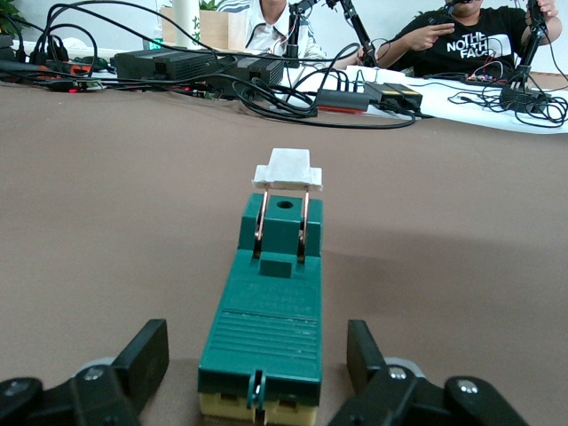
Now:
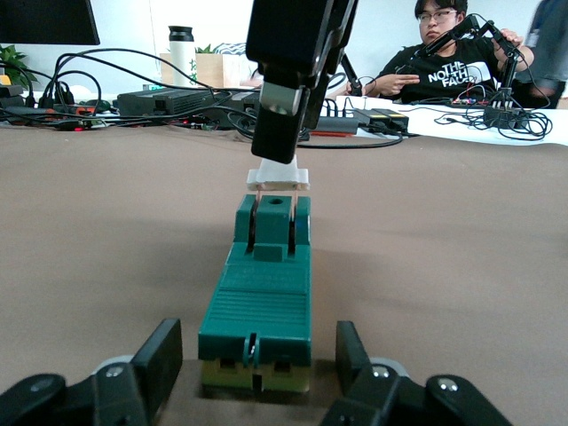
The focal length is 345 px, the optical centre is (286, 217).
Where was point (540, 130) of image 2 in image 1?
[558, 116]
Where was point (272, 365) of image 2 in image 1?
[277, 402]
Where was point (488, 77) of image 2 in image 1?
[509, 52]
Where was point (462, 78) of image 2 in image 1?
[482, 51]
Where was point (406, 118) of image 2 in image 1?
[420, 96]
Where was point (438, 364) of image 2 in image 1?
hidden
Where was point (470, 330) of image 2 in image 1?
[486, 358]
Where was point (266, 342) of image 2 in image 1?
[273, 380]
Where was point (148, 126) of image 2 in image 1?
[148, 91]
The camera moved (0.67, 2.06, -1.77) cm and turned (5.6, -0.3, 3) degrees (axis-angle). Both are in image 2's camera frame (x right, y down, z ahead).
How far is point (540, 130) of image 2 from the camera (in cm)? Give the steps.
Same point in image 1: (558, 116)
Lens distortion: small
With the camera's turn undone = (558, 116) rotated by (-5.6, 0.3, -3) degrees = (549, 138)
Shift in x = 549 - 540 = 9 px, too small to triangulate
Depth by eye ~ 73.8 cm
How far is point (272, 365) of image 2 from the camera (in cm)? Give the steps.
Same point in image 1: (277, 402)
Lens distortion: small
With the camera's turn undone = (277, 402) rotated by (-5.6, 0.3, -3) degrees = (290, 448)
Shift in y = 448 - 365 = 83 px
Pixels from centre = 448 - 217 = 231 px
Depth = (focal length * move down - pixels from centre * move ahead) / shift = (345 * 2.06 - 231 * (-1.77)) / 83 = (710.7 - (-408.87)) / 83 = 1119.57 / 83 = 13.5 cm
